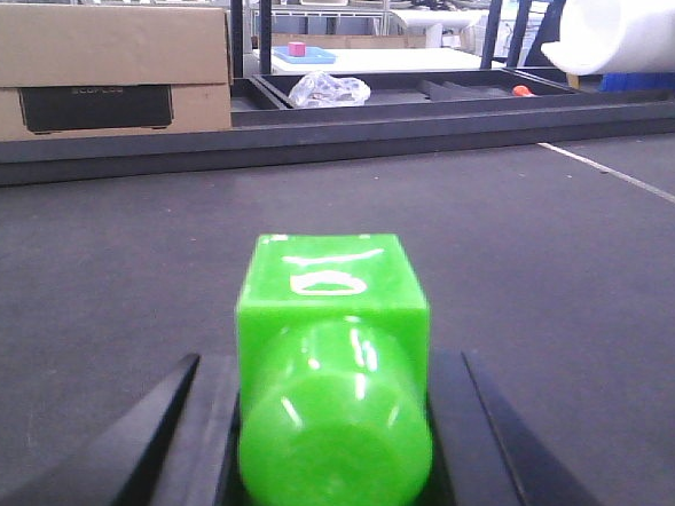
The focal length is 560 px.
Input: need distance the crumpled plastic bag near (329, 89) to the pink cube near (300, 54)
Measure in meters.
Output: I'd say 0.653 m.
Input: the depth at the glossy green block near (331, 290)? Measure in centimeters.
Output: The depth is 10.1 cm.
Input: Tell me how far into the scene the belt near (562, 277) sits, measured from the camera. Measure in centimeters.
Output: 77.3 cm.
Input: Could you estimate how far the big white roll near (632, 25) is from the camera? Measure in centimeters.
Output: I'd say 172.0 cm.
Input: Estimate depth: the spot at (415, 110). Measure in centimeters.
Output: 138.6 cm from the camera.
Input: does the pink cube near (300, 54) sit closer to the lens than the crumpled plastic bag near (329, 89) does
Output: No.
